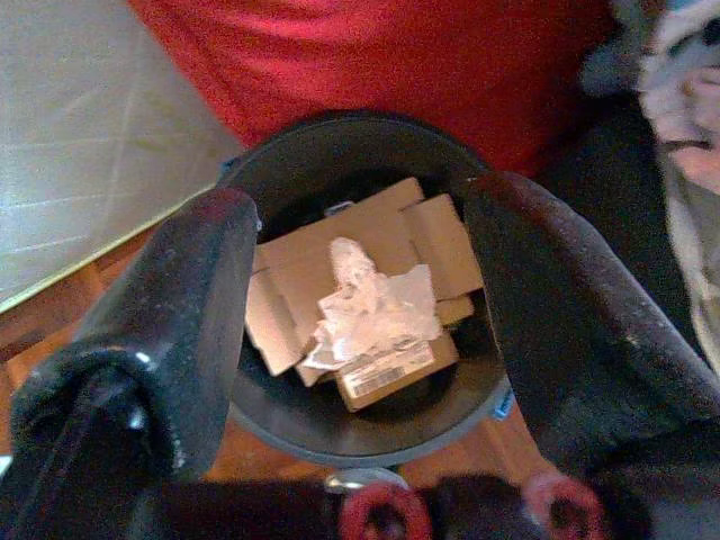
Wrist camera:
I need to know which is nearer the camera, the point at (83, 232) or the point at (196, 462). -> point at (196, 462)
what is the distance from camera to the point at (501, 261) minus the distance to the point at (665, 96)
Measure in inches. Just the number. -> -8.5
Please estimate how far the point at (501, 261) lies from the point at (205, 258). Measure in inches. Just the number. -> 2.1
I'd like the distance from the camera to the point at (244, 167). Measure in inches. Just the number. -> 15.5
